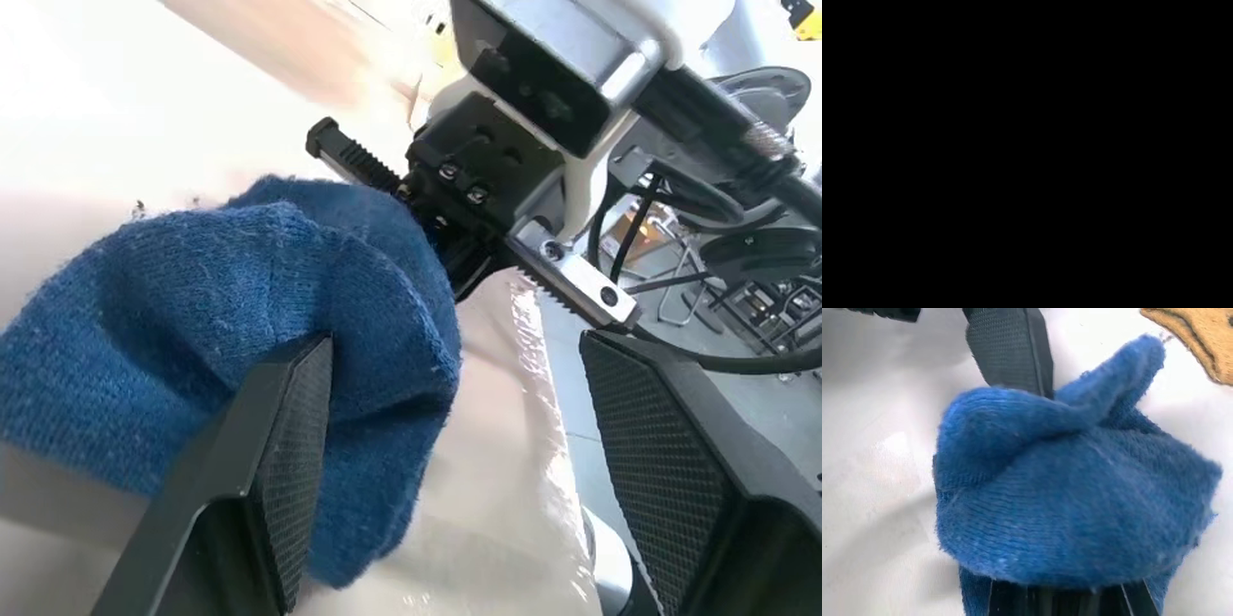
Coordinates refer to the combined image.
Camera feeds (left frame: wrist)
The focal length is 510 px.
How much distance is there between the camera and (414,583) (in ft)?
0.423

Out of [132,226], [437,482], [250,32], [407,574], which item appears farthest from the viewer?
[250,32]

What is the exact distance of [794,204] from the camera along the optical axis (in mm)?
110

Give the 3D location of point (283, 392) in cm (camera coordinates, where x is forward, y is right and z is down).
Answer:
(7.6, -1.9, 1.2)

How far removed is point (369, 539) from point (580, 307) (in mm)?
75

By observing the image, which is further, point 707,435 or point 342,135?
point 342,135

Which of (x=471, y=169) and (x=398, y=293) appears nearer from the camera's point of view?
(x=398, y=293)

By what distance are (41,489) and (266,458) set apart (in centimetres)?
6.0

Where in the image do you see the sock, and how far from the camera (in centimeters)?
(232, 374), 9.4 centimeters

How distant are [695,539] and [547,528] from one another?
117 millimetres

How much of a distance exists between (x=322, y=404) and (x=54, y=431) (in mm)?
43

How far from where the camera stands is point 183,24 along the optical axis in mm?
273

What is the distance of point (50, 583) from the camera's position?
0.285ft

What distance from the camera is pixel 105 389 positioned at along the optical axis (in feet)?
0.267

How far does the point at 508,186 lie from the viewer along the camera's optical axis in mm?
134

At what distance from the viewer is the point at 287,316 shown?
3.77 inches

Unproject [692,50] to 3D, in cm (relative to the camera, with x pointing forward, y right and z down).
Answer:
(10.5, 6.0, -5.5)

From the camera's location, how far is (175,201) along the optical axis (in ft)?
0.581
